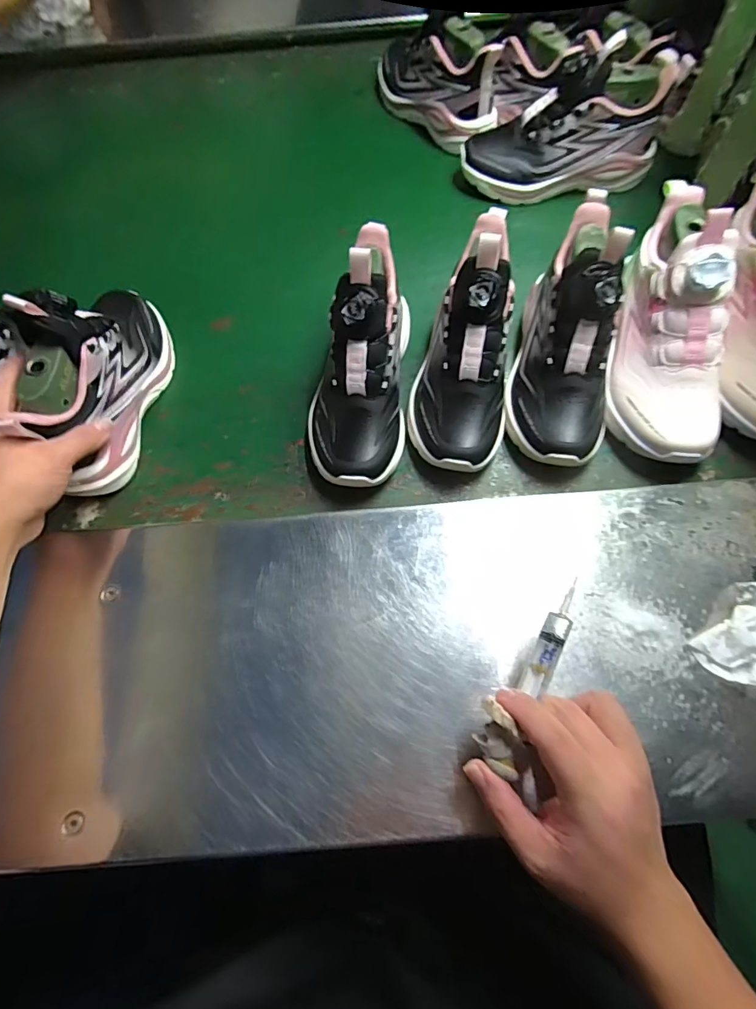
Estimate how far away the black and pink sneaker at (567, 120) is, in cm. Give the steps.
Edge pixels: (492, 200), (692, 57)
True size across the view: about 27.8 cm
Size in pixels = sqrt((692 - 492)^2 + (200 - 57)^2) = 246 px
Focal length: about 470 px
Depth = focal length * true size / size in pixels = 470 * 27.8 / 246 = 53.1 cm
